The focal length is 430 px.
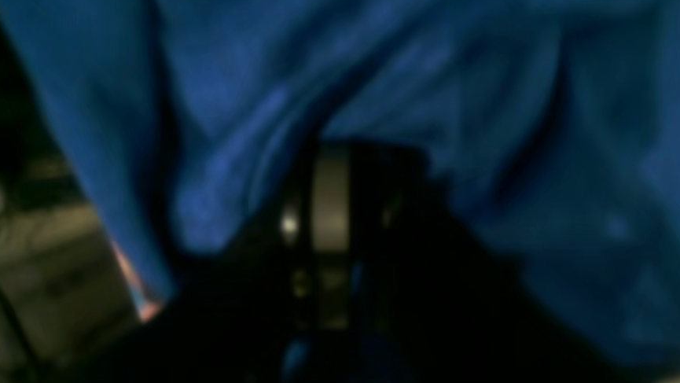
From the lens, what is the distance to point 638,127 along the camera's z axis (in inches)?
4.36

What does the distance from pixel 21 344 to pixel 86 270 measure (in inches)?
1.77

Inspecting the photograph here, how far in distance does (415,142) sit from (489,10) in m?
0.036

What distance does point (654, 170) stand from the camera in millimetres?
111

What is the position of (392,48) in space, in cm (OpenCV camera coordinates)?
(1.3, -3.5, 10.5)

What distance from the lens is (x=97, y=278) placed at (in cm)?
22.3

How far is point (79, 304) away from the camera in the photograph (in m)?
0.209

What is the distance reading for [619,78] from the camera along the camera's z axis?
0.362 feet

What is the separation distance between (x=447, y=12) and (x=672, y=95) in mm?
63

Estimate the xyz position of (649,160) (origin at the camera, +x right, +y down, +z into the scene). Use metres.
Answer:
(0.082, -0.008, 0.111)

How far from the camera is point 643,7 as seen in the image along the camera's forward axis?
0.351ft

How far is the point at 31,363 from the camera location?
183 millimetres

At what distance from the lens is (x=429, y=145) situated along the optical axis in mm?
111

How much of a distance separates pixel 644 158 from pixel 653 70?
0.023 meters

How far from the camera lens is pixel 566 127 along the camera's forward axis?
0.113 metres

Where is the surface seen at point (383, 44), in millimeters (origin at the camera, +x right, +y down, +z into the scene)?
(10, -35, 104)
